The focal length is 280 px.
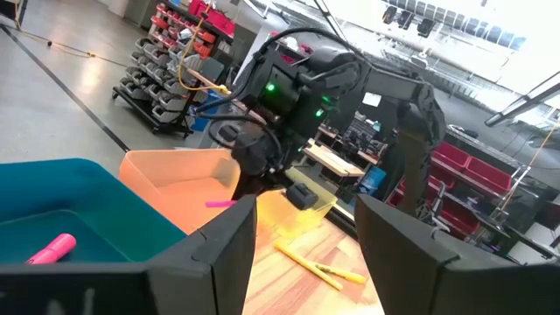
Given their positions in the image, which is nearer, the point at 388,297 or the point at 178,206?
the point at 388,297

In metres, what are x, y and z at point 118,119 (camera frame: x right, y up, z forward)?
(-1.654, 0.410, 2.842)

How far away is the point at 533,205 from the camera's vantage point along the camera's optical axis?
343.4cm

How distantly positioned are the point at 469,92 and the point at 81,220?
531.5 centimetres

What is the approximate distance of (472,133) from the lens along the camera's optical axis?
4.392 m

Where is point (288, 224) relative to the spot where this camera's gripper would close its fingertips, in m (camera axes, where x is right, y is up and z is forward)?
(0.001, -0.102, 0.425)

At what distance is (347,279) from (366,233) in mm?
488

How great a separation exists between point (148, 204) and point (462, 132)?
197.91 inches

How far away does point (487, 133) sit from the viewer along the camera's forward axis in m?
4.308

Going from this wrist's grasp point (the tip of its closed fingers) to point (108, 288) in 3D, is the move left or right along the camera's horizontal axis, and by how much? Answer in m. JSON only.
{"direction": "left", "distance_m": 0.032}

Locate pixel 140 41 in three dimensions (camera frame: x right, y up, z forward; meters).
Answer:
(-1.549, 1.293, 3.066)

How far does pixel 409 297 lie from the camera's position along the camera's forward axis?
0.070 m

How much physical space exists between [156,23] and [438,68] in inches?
165.09

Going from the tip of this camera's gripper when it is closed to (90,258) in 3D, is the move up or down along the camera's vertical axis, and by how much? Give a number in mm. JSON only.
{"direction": "down", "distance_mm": 87}

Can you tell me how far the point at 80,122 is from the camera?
7.899ft

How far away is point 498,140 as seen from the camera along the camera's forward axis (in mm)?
4233

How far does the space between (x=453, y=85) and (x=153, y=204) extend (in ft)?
17.213

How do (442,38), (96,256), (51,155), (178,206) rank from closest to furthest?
(96,256) → (178,206) → (51,155) → (442,38)

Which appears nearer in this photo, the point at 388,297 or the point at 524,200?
the point at 388,297

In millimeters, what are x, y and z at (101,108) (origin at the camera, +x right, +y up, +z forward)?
(-1830, 518, 2850)

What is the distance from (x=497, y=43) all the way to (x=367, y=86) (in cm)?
443.4

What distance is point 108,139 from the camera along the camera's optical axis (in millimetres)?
2423

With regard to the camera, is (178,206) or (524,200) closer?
(178,206)

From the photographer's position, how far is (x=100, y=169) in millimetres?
325

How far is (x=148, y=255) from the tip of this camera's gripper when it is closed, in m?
0.279

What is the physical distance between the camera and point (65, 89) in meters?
2.801

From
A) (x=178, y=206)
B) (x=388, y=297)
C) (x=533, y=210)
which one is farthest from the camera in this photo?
(x=533, y=210)
